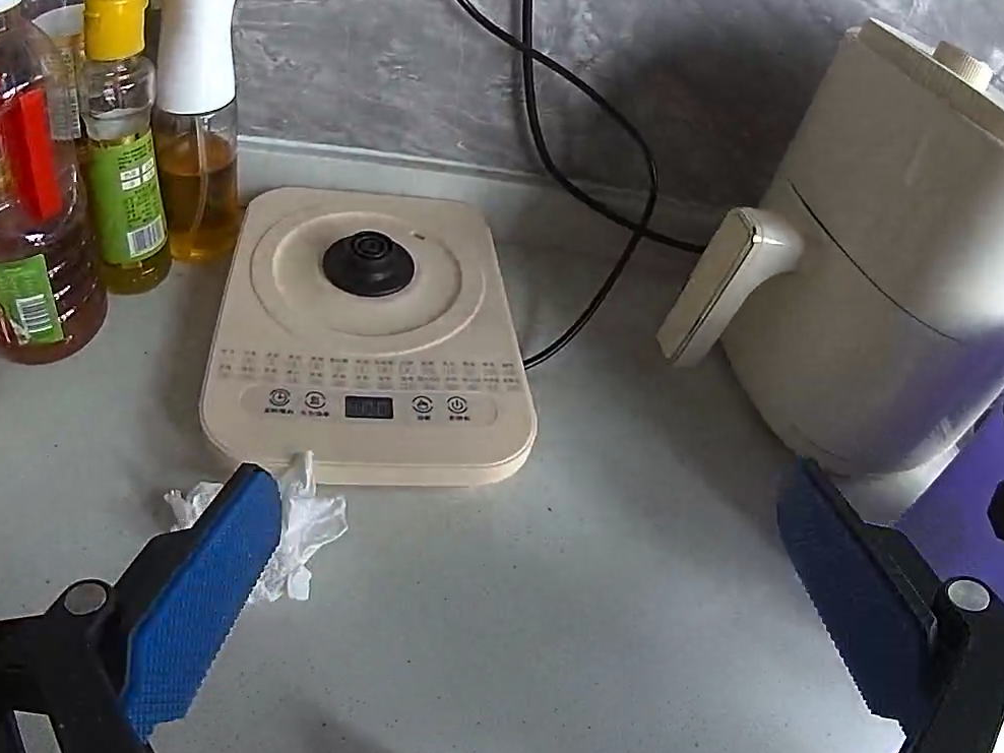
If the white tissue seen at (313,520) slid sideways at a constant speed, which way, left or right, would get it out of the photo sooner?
Left.
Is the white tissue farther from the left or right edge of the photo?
Right.
